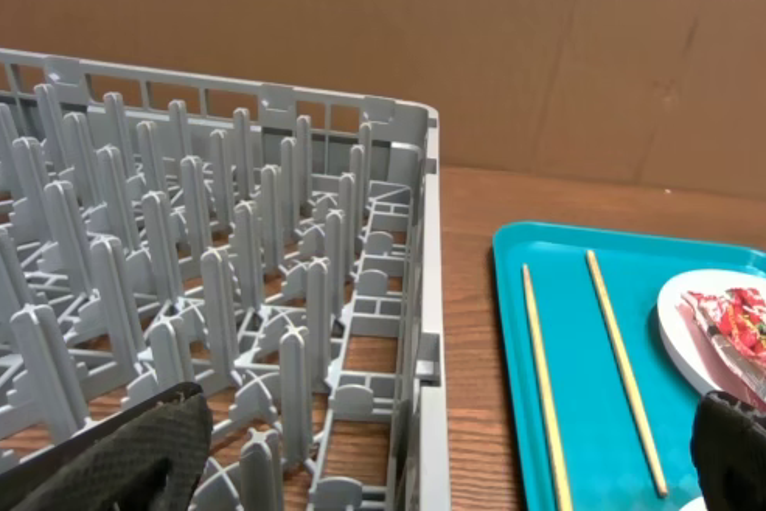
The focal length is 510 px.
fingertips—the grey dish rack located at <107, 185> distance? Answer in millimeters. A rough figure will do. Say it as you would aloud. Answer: Three hundred forty-seven millimetres.
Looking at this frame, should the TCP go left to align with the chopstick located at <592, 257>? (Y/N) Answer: N.
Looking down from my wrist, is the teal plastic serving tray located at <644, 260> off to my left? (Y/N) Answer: N.
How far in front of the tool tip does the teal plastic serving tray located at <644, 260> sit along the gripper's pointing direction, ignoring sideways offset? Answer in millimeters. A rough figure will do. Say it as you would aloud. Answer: Three hundred forty-seven millimetres.
